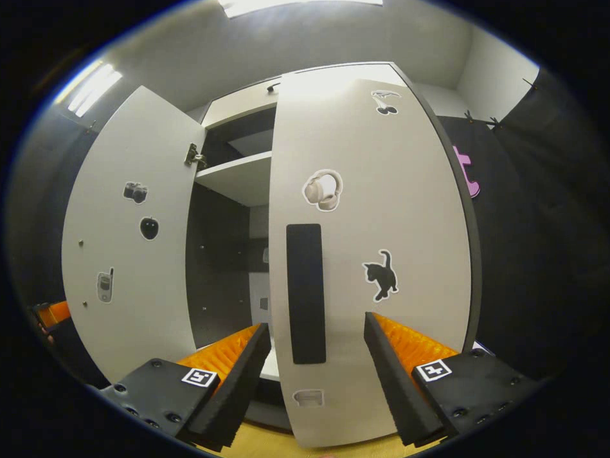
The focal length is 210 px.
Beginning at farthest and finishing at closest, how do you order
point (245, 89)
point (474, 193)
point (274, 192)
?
point (474, 193) → point (245, 89) → point (274, 192)

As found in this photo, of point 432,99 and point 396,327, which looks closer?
point 396,327

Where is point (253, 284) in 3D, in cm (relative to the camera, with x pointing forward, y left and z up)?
(67.7, 18.1, -21.9)

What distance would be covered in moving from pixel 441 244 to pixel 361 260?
0.313ft

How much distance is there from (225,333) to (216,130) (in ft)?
2.140

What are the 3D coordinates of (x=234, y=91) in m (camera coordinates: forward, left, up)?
(0.448, 0.210, 0.456)

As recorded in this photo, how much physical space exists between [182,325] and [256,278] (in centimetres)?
34.9

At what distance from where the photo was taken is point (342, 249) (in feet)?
0.660

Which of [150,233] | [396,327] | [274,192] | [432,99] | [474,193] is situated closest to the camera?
[396,327]

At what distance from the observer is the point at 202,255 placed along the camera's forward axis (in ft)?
1.507

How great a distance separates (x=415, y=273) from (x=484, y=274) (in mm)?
716

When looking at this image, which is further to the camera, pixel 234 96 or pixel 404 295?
pixel 234 96

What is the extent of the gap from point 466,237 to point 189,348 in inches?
22.68

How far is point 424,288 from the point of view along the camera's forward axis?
0.180 metres

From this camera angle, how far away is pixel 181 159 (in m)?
0.379

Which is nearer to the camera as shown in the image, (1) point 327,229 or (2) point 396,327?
(2) point 396,327

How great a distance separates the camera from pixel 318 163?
229mm

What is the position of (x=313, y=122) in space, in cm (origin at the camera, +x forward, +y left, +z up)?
(24.8, -1.0, 16.6)

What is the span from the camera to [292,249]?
0.619ft

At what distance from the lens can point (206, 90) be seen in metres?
1.188

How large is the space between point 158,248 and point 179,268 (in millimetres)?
75

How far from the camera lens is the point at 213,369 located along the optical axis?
0.235 ft

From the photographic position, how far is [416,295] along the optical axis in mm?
179
